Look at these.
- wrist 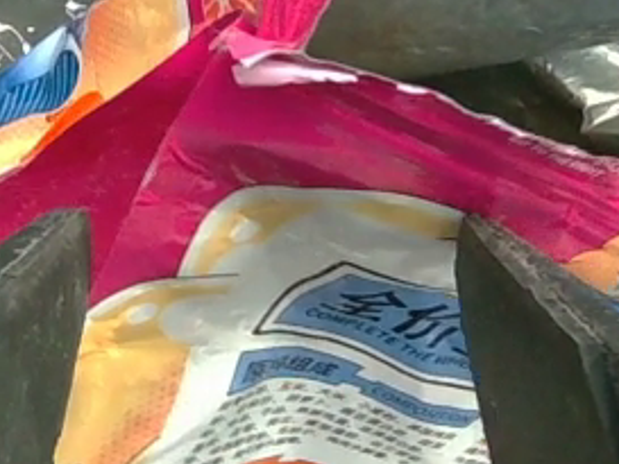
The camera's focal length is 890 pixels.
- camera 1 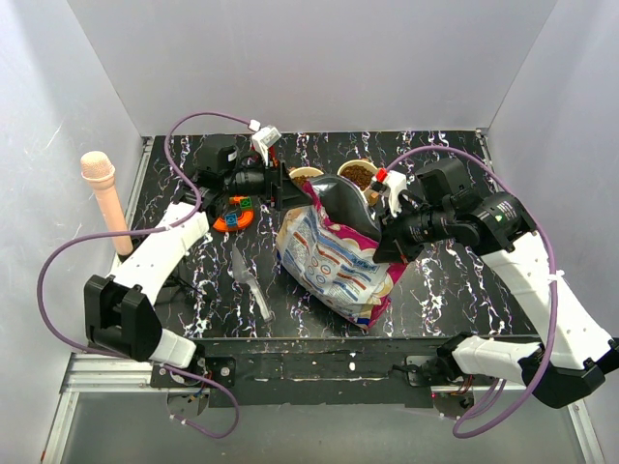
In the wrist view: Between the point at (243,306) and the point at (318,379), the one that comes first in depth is the point at (243,306).
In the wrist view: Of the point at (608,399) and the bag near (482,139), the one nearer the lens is the point at (608,399).
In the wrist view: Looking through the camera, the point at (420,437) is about 21.9 cm away.
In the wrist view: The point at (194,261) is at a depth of 14.6 cm.
